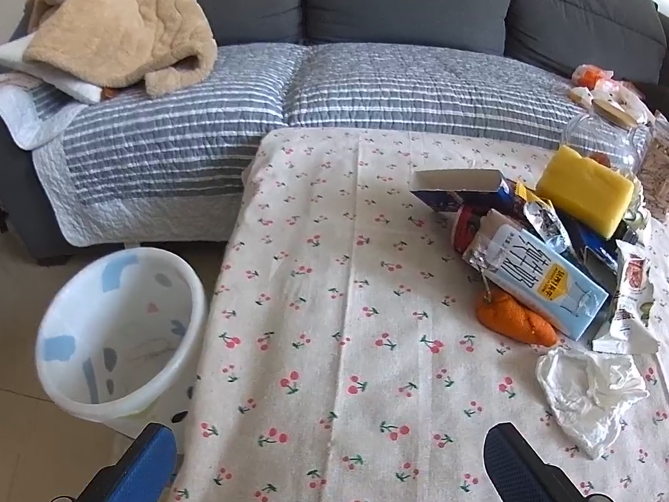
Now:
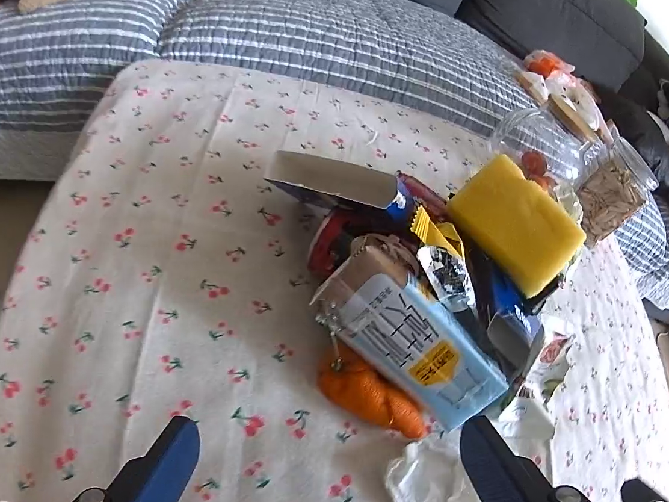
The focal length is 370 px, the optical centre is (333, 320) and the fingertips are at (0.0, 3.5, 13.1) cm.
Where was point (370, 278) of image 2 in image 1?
[499, 229]
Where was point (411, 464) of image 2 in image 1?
[553, 361]
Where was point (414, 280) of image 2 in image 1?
[526, 228]
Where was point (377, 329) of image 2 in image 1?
[510, 262]
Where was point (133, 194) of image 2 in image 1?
[311, 215]
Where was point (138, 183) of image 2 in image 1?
[312, 208]
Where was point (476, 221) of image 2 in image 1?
[557, 191]
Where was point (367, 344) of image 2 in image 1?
[506, 275]
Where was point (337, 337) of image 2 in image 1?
[485, 274]
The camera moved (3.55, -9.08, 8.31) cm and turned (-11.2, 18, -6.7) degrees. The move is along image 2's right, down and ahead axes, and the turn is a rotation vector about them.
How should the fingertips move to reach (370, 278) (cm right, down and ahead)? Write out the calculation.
Same point in image 1: (499, 229)
Lens distortion: too large to triangulate
Estimated depth: about 18.7 cm
Right of the camera = (x - centre x) * depth / focal length = (370 - 333) * 18.7 / 370 = 1.9 cm
Down from the camera = (y - centre y) * depth / focal length = (278 - 320) * 18.7 / 370 = -2.1 cm
From the fingertips = (right, down, depth) - fingertips = (1.9, -2.1, 18.7) - (0.0, 3.5, 13.1) = (1.9, -5.6, 5.6) cm
Between the fingers? no
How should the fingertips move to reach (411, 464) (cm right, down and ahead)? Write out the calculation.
Same point in image 1: (553, 361)
Lens distortion: noticeable, but triangulation still works here
With the camera's turn undone = (553, 361) rotated by (11.2, -18, 6.7) degrees = (414, 303)
Shift in y = 303 - 464 = -161 px
Pixels from centre = 303 - 320 = -17 px
Depth = (focal length * move down - pixels from centre * move ahead) / shift = (370 * (-9.08) - (-17) * 8.31) / (-161) = (-3359.6 - (-141.27)) / (-161) = -3218.33 / (-161) = 20.0 cm
Right of the camera: about 4.6 cm
Down from the camera: about 8.3 cm
From the fingertips = (right, down, depth) - fingertips = (4.6, 8.3, 20.0) - (0.0, 3.5, 13.1) = (4.6, 4.8, 6.9) cm
Between the fingers? no
